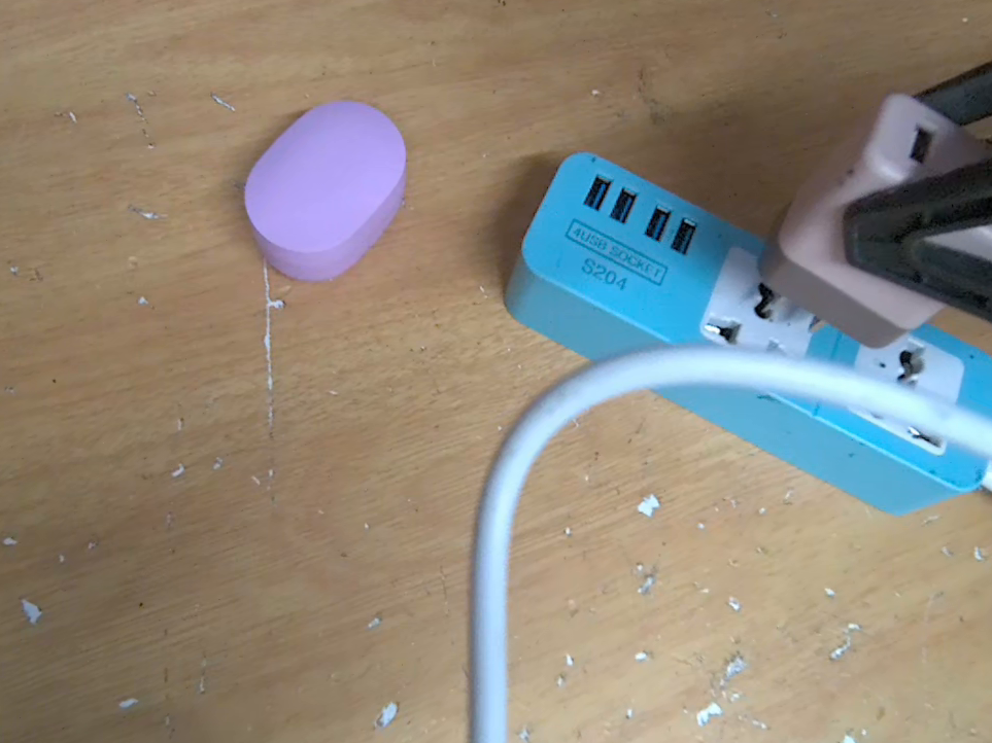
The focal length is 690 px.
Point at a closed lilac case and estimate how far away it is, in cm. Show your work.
Position in the image: (327, 188)
Opposite edges: (265, 258), (390, 119)
Size in pixels = sqrt((390 - 265)^2 + (258 - 119)^2) = 187 px
True size: about 6.1 cm
Distance = focal length * true size / size in pixels = 690 * 6.1 / 187 = 22.5 cm
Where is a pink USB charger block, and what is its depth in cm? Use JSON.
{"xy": [825, 253], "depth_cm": 17.2}
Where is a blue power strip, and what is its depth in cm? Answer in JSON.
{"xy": [610, 266], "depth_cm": 21.8}
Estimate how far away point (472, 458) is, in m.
0.227
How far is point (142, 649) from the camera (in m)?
0.200
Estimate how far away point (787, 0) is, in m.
0.301
